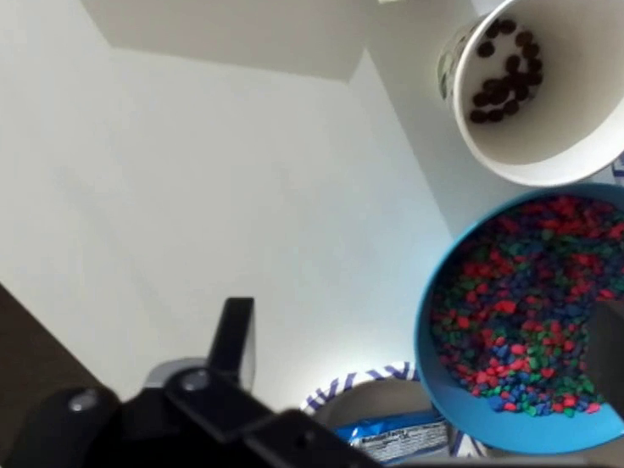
(1) depth of the white leaf-printed paper cup at x=574, y=89
Options: 7 inches | 13 inches
Solution: 13 inches
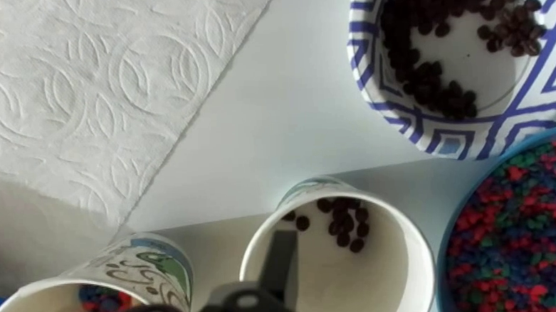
(2) depth of the bean-holding paper cup at x=370, y=273
Options: 50 inches | 25 inches | 101 inches | 12 inches
Solution: 12 inches
